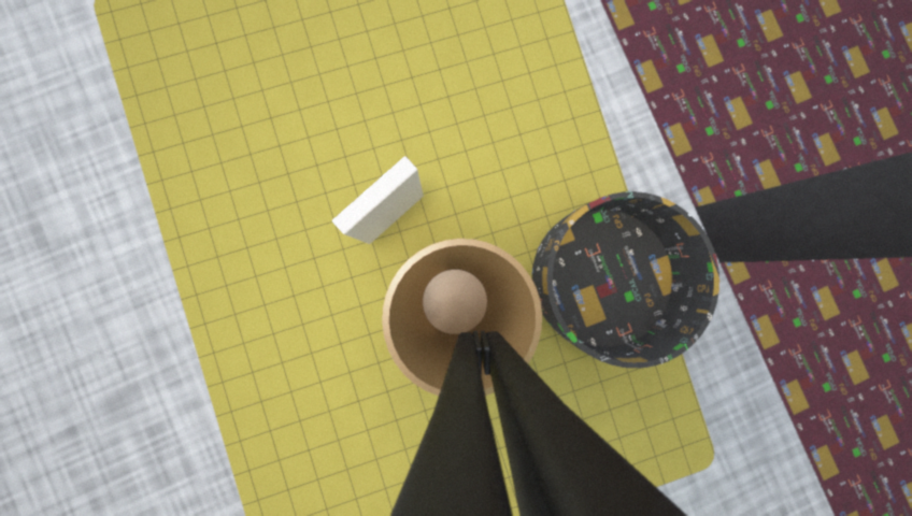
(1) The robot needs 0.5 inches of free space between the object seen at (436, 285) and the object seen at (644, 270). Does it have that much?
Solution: Yes.
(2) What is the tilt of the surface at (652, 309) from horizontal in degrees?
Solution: 0
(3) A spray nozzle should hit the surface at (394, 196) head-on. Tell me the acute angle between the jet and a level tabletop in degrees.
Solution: 1
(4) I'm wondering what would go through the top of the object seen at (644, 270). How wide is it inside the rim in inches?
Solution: 4.1
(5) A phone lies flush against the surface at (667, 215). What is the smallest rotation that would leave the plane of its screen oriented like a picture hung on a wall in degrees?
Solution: 1
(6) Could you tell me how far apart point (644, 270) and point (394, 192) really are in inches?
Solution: 7.6
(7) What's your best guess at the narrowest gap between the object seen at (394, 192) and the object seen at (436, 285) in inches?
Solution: 1.5
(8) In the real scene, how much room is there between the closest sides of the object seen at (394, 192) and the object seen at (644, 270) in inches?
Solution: 3.6
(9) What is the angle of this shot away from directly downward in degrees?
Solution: 3
